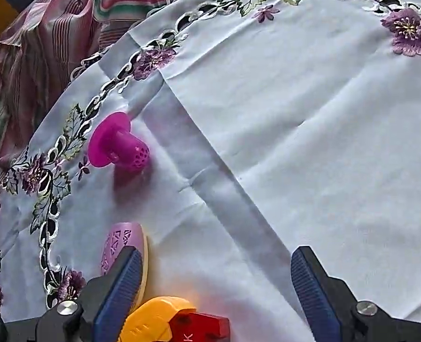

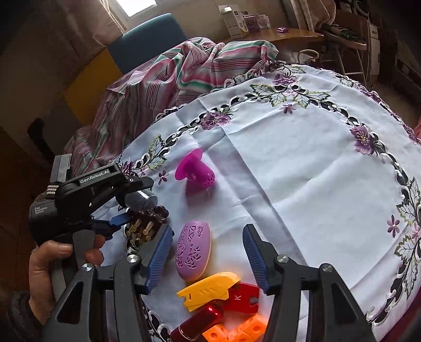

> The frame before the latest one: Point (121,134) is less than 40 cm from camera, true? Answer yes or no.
yes
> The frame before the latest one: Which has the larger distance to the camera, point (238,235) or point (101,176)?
Point (101,176) lies farther out.
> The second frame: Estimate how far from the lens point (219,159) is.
I'd say 25.2 cm.
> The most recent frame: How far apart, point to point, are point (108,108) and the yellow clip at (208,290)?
They're about 70.1 cm apart.
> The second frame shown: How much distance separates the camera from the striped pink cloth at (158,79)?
39.9 cm.
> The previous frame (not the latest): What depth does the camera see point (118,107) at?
Its depth is about 31.9 cm.
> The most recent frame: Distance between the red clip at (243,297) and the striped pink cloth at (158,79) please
Best guess: 54.0 cm.
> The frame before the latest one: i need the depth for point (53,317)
About 6.8 cm from the camera.
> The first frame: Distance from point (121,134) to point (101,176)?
6.2 cm or so.
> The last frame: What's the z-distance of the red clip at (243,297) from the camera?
Estimated at 13.0 cm.
